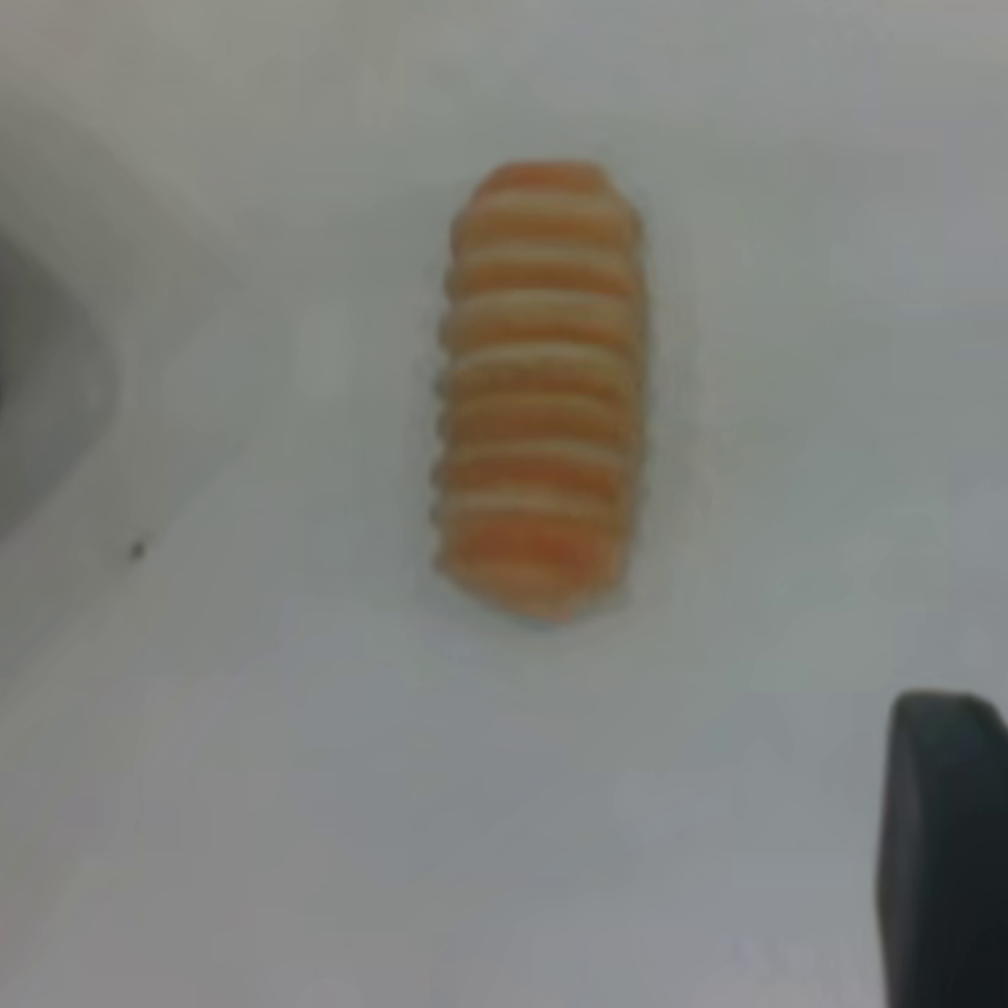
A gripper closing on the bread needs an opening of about 6.2 cm.
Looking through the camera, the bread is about 44.2 cm away.
